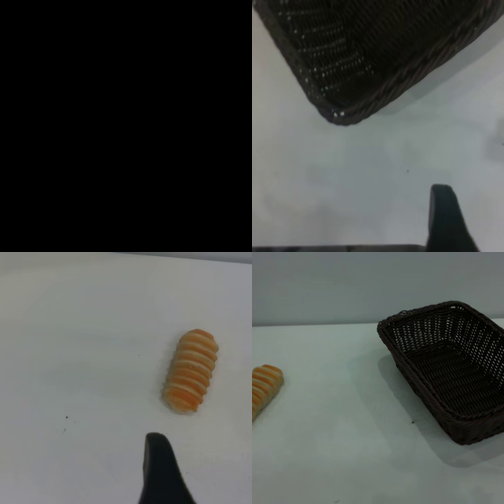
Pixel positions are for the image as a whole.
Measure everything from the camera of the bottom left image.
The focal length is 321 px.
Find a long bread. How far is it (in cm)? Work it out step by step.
Location: (190, 371)
Opposite edges: (170, 364), (211, 378)
Span in pixels = sqrt((211 - 170)^2 + (378 - 364)^2) = 43 px
Actual span: about 6.4 cm
Distance from the camera = focal length * actual span / span in pixels = 321 * 6.4 / 43 = 47.8 cm
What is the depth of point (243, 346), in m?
0.554
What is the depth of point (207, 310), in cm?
58.9
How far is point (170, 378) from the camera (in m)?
0.495
